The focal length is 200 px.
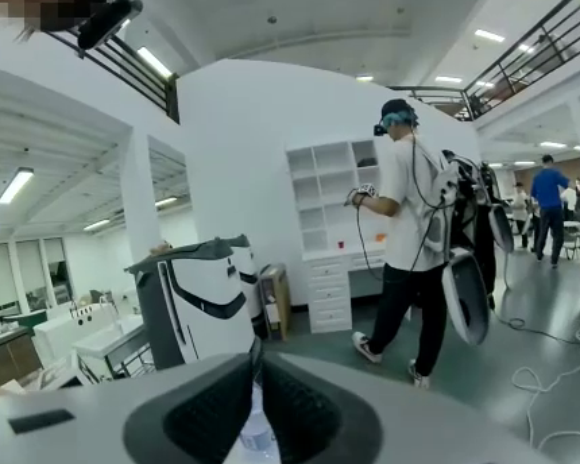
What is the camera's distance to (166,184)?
3.827 m

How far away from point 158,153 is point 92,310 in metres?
3.140

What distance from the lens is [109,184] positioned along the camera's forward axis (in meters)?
3.012

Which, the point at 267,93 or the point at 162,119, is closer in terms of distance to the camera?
the point at 162,119

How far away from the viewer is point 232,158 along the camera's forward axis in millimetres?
2495

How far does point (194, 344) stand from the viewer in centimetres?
105.1

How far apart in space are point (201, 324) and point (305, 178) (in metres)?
1.797

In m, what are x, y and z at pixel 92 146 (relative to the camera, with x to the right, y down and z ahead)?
(-2.497, -1.214, 1.834)

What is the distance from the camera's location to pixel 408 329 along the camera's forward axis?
66.33 inches

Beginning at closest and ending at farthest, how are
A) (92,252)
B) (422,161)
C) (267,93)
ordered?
(422,161) < (267,93) < (92,252)

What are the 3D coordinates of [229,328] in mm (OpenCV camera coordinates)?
(-366, 606, 1149)

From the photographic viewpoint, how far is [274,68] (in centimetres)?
243.0

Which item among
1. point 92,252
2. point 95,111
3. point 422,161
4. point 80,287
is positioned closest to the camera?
point 422,161

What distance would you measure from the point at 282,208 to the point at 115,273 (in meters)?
6.133

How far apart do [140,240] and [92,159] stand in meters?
1.942

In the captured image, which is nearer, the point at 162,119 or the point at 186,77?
the point at 162,119

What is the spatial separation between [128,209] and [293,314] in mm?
2144

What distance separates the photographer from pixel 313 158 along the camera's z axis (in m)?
2.212

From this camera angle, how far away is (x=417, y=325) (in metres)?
1.718

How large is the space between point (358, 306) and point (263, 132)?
2425mm

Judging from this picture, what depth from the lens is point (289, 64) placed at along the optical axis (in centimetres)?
241.5

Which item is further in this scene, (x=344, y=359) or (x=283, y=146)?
(x=283, y=146)

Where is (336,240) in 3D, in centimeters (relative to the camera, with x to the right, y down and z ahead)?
(52.5, 9.5, 230.5)
